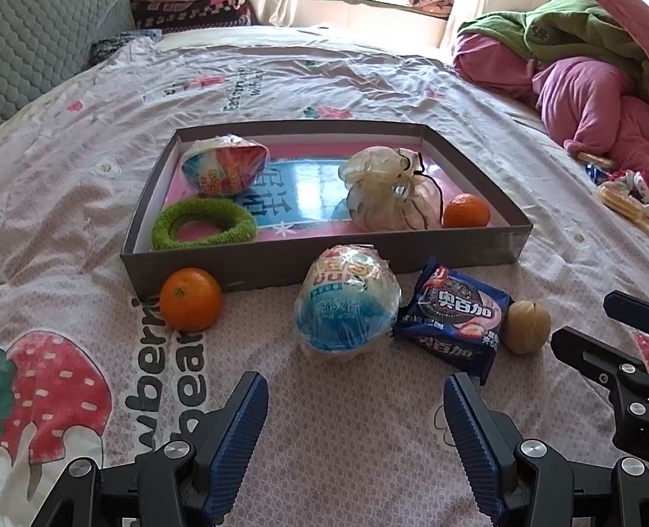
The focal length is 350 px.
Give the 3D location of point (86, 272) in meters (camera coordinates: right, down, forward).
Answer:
(-0.185, 0.004, 0.230)

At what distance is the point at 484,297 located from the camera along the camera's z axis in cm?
19.9

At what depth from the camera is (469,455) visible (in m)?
0.079

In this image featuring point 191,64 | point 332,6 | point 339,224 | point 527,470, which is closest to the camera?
point 527,470

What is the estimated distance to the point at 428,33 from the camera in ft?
8.252

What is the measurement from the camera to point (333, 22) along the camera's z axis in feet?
7.816

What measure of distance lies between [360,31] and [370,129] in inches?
106.46

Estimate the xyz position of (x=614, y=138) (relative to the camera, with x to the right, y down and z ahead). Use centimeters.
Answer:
(55.8, -26.1, 49.2)

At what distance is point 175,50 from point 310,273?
96.7 centimetres

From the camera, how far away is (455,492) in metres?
0.135

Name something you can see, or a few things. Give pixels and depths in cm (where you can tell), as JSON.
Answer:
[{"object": "walnut", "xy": [526, 325], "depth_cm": 18.3}, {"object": "tangerine", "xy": [465, 212], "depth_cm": 24.7}, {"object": "printed bedsheet", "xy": [76, 213], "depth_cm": 27.5}, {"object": "grey shallow box", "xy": [264, 274], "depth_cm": 22.5}, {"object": "mesh drawstring pouch", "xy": [394, 196]}, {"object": "blue cookie packet", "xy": [453, 321], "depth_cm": 18.5}]

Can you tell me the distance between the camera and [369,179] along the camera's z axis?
0.262 metres

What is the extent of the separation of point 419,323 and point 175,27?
1.974 m

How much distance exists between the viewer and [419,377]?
185 mm

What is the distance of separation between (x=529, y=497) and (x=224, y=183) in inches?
11.20

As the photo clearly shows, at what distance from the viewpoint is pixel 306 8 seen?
2.276m

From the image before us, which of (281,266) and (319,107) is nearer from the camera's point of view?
(281,266)

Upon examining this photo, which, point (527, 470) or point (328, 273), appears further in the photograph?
point (328, 273)
